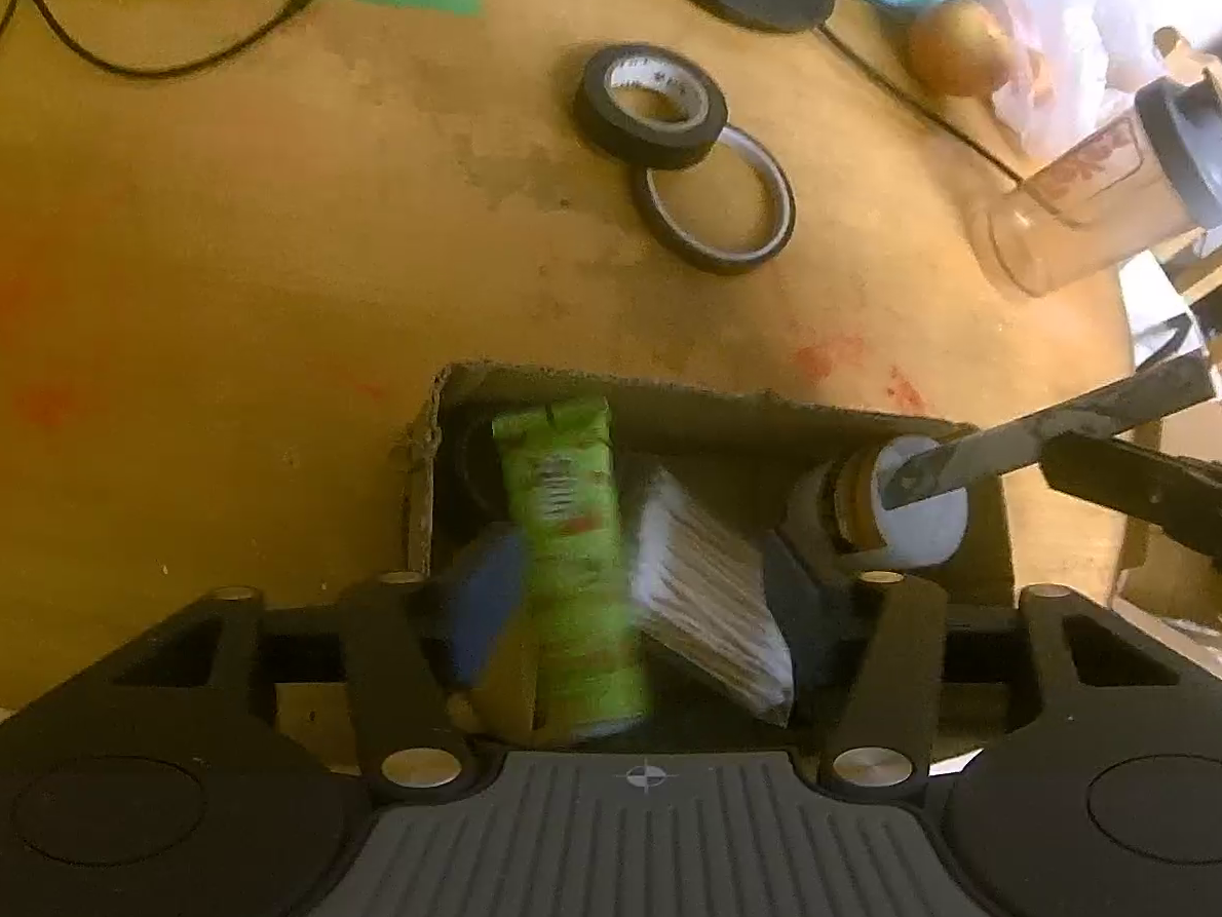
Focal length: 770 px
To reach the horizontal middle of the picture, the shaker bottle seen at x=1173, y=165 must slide left.
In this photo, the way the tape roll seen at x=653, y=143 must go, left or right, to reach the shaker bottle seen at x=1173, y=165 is right.
